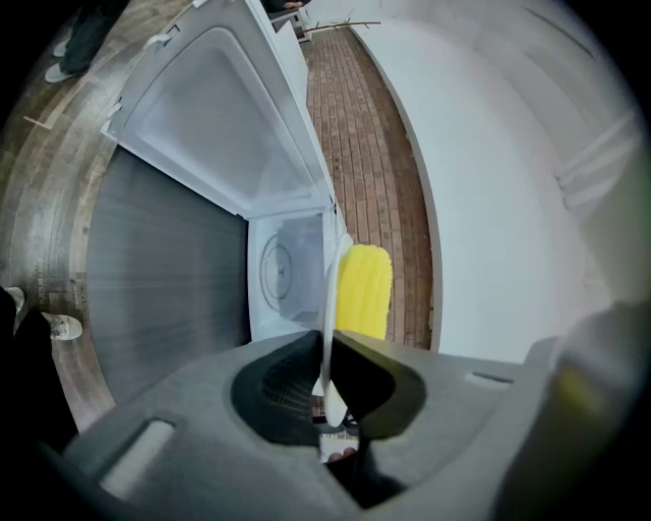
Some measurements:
Which one's nearer, the surface at x=390, y=218 or the point near x=363, y=290? Reply in plain English.

Of the surface at x=390, y=218 and the point near x=363, y=290, the lower depth value goes to the point near x=363, y=290.

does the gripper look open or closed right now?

it looks closed, or nearly so, around something thin and white.

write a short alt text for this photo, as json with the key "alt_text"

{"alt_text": "fisheye view from a gripper over a white microwave-like appliance, with something yellow beside it and people's feet on a wood floor"}

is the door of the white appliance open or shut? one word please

open

Estimate, in the real 3D scene, the distance from the surface at x=390, y=218 to the point near x=363, y=290. A rough figure will do. Reply in plain English.

A straight line from the surface at x=390, y=218 to the point near x=363, y=290 would be 29 inches long.

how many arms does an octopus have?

an octopus has eight arms.

